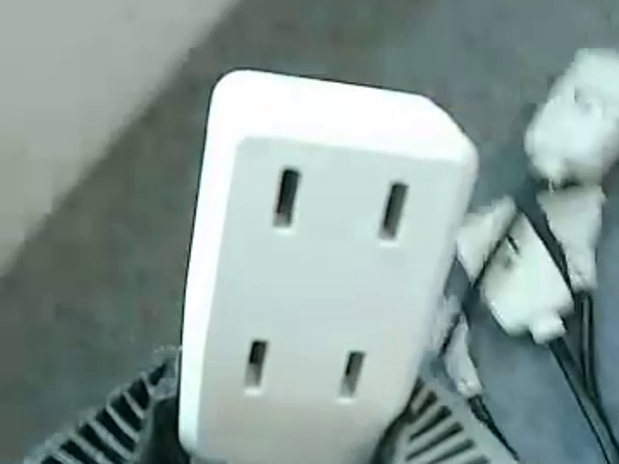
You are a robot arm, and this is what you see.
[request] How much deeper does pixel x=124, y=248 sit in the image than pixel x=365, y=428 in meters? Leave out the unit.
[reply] 0.339
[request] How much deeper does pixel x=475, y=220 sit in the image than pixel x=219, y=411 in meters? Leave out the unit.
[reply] 0.246
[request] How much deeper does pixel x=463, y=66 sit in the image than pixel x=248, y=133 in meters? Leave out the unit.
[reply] 0.286
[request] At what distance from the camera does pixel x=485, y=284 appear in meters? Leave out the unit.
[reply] 0.332
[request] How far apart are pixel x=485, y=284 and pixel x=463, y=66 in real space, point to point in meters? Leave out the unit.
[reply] 0.109
